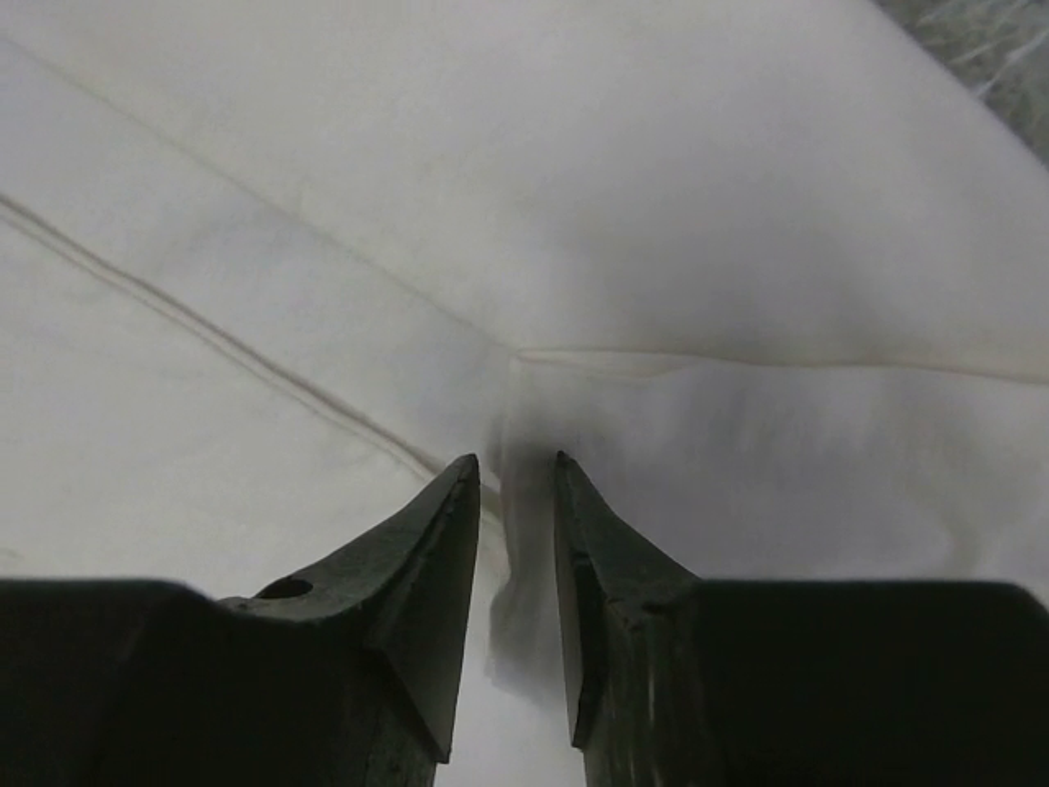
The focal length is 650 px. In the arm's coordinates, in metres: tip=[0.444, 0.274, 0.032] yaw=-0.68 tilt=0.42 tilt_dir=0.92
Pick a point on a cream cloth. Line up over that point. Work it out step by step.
Cream cloth: at (656, 164)
Going straight down, the gripper lands at: (515, 455)
Gap right in the picture ≈ 0.028 m
Gap up in the picture ≈ 0.067 m
Picture right, in the arm's axes = (cos(yaw), sin(yaw)) = (cos(-0.68), sin(-0.68)) = (0.778, -0.629)
Picture up, in the arm's axes = (-sin(yaw), cos(yaw)) = (0.629, 0.778)
Move = gap right × picture right + gap up × picture up = 0.028 × (0.778, -0.629) + 0.067 × (0.629, 0.778) = (0.064, 0.035) m
Goal = tip + move = (0.444, 0.274) + (0.064, 0.035) = (0.508, 0.309) m
Length of the move = √(0.064² + 0.035²) = 0.073 m
Lined up to begin with (within 0.02 m)? 0.073 ≥ 0.02, so no
